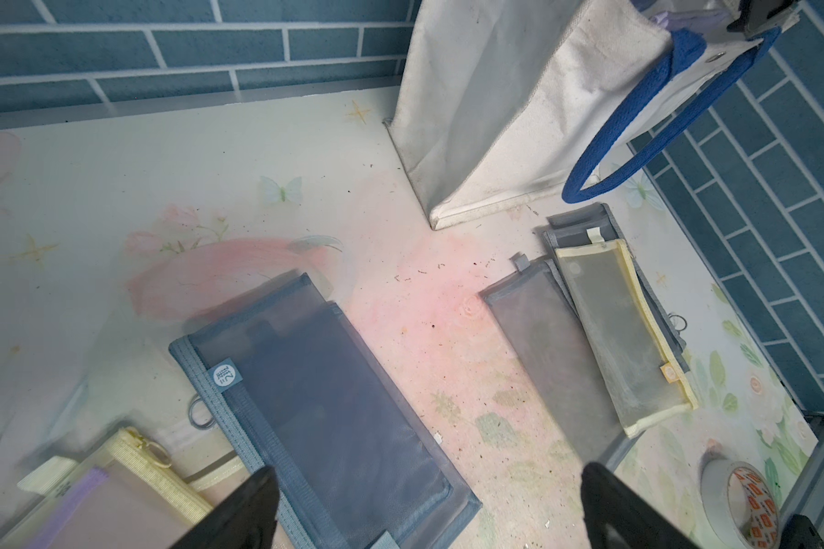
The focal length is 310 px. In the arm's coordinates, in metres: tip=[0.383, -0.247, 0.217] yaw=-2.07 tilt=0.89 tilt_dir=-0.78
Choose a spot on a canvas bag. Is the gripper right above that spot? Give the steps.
Canvas bag: pixel (532, 81)
Where the gripper would land: (357, 439)
Offset right in the picture ≈ 0.090 m
Offset up in the picture ≈ 0.234 m
Picture right, in the arm's axes = (cos(yaw), sin(yaw)) = (cos(-2.07), sin(-2.07)) = (-0.479, -0.878)
Picture up, in the arm's axes = (-sin(yaw), cos(yaw)) = (0.878, -0.479)
Move = offset right × picture right + offset up × picture up = 0.090 × (-0.479, -0.878) + 0.234 × (0.878, -0.479) = (0.162, -0.191) m
Goal = tip + move = (0.383, -0.247) + (0.162, -0.191) = (0.545, -0.438) m
Distance to move = √(0.162² + (-0.191)²) = 0.250 m
Lined up (within 0.02 m)? 0.250 ≥ 0.02, so no
